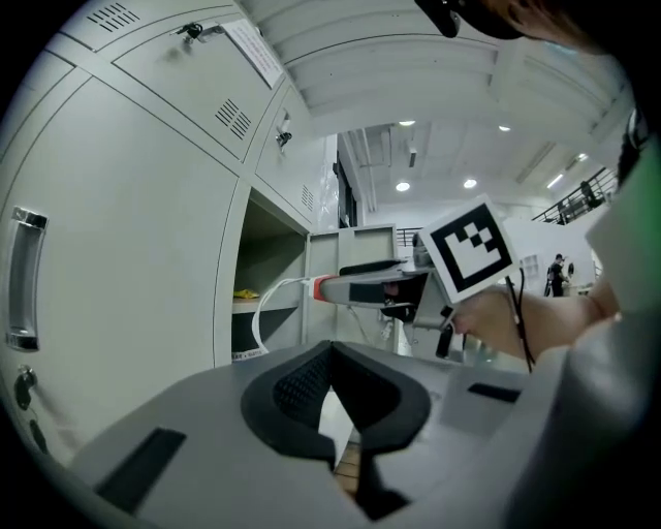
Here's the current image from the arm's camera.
Report the depth value at point (472, 288). Use a full sentence.
Answer:
From the lens, point (472, 288) is about 9.3 cm away.
Point (316, 199) and the charger at (314, 288): distance? Use a full sentence.
Answer:
The straight-line distance between point (316, 199) and the charger at (314, 288) is 42.0 cm.
how far away is the charger at (314, 288) from the camera in this shot
Use a full sentence.
Answer:
The scene depth at the charger at (314, 288) is 19.9 cm.
Point (234, 162) is it farther from camera than point (316, 199)? Return a boolean.
Answer:
false
When you look at this photo, can you tell me which of the two, point (189, 281) or point (359, 221), is positioned farther away from the camera that took it? Use a full sentence.
Answer:
Between point (189, 281) and point (359, 221), the more distant from the lens is point (359, 221).
If you measured from the camera, would point (270, 200) or point (425, 215) be closer? Use a full sentence.
Answer:
When point (270, 200) and point (425, 215) are compared by distance to the camera, the closer is point (270, 200).
How far is point (270, 200) from point (359, 221)? Use a full sentence.
Answer:
The direct distance between point (270, 200) and point (359, 221) works out to 614.6 cm.
